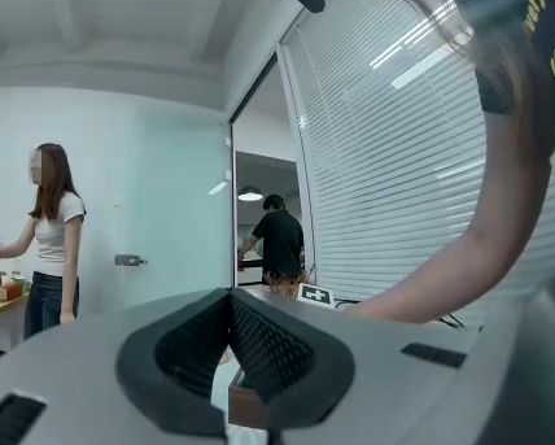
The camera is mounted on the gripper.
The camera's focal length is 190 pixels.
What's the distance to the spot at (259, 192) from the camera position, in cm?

392.8cm

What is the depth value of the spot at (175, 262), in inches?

53.4in

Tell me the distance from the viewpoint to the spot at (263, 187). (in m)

3.910m

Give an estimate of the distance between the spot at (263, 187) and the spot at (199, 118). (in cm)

239.1cm

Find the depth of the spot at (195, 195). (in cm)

149.2cm

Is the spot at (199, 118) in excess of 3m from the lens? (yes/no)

No

